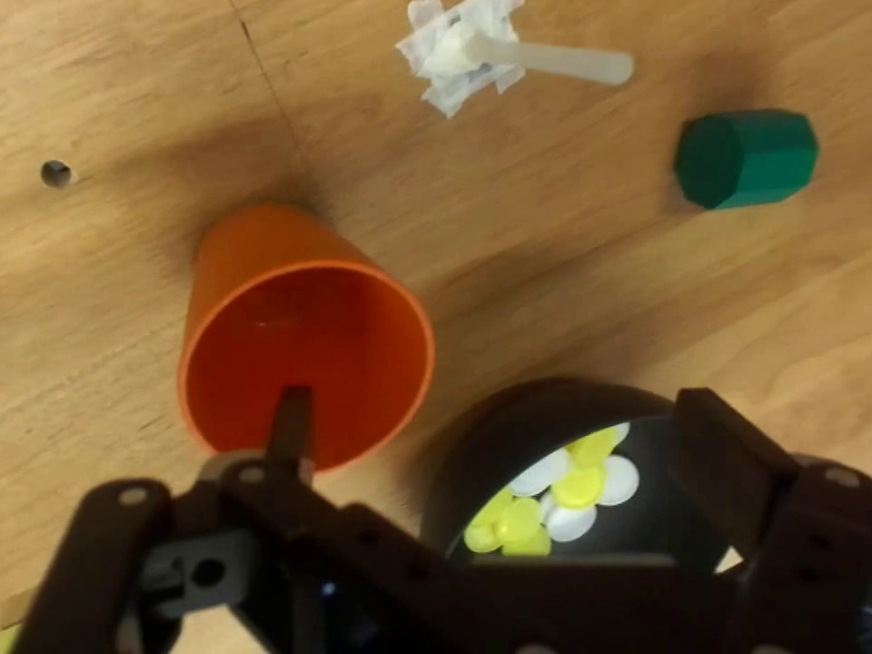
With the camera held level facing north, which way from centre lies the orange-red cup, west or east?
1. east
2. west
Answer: 2
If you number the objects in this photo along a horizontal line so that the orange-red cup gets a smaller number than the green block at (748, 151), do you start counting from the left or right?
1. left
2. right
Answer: 1
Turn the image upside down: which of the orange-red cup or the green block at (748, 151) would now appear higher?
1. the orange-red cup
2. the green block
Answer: 1
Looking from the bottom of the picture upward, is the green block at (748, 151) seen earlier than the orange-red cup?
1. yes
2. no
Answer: 2
